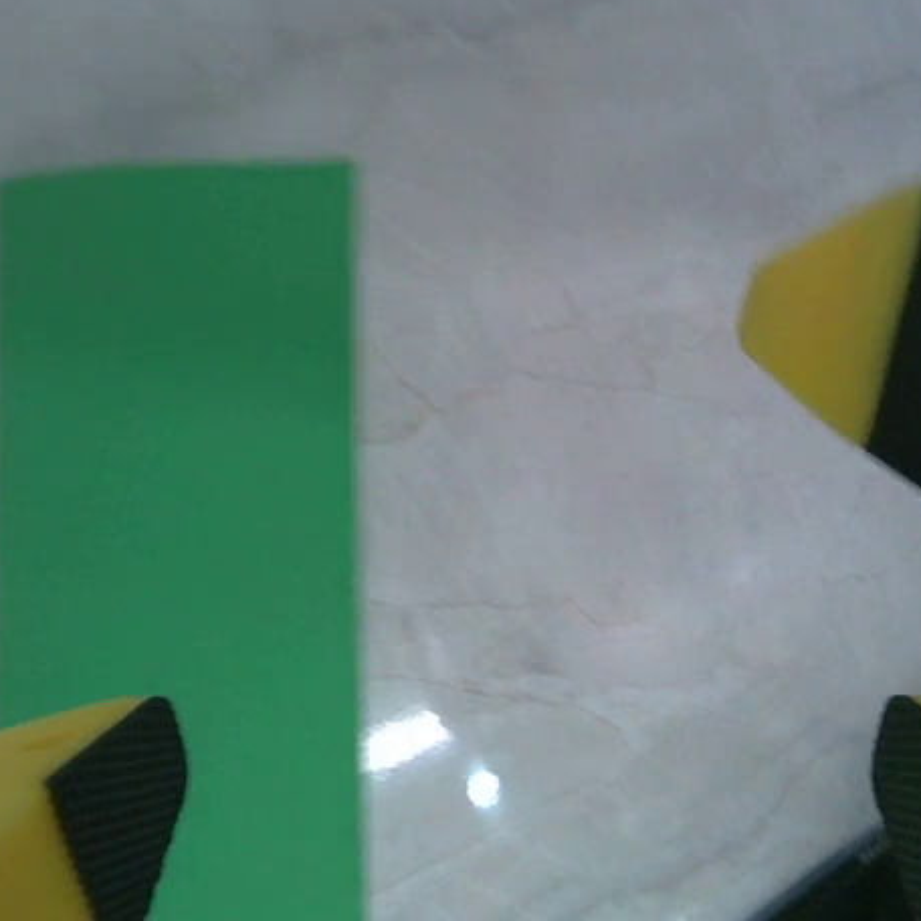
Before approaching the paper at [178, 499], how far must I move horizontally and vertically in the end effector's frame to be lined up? 0.097 m left, 0.041 m down
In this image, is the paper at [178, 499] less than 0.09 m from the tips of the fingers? no
